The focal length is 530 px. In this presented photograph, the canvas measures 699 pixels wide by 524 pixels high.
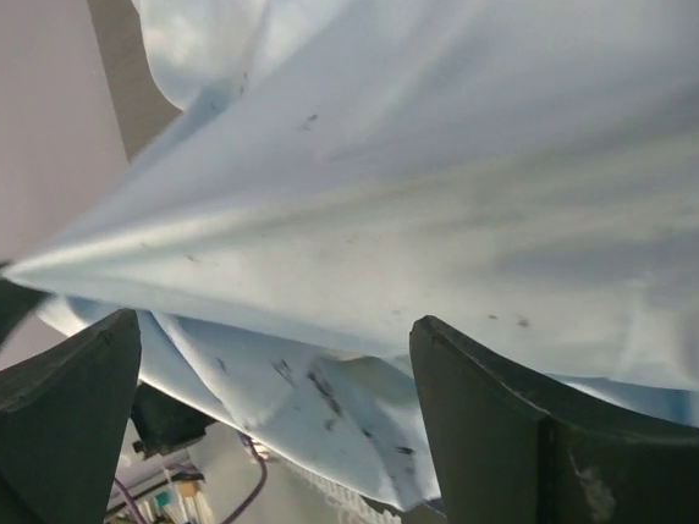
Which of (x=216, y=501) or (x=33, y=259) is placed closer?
(x=33, y=259)

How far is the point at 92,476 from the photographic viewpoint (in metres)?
0.10

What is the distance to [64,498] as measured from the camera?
91 mm

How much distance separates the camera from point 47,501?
0.08 meters

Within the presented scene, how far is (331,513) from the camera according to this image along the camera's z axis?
56.8 centimetres

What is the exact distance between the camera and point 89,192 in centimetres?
79.4

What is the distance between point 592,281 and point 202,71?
10.28 inches

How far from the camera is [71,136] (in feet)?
2.52

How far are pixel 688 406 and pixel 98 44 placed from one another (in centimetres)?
79.6

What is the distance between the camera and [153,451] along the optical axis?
54.4 cm

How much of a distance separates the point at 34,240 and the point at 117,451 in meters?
0.76

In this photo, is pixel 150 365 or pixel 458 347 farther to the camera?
pixel 150 365

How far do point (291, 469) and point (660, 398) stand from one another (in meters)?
0.48

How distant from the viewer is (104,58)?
71.4cm

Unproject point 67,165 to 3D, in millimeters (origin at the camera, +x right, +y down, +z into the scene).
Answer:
(-436, -150, 768)

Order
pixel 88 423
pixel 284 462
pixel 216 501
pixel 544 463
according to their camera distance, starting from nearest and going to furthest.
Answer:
pixel 544 463
pixel 88 423
pixel 284 462
pixel 216 501

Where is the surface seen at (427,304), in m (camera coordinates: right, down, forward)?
(0.030, 0.017, 0.214)
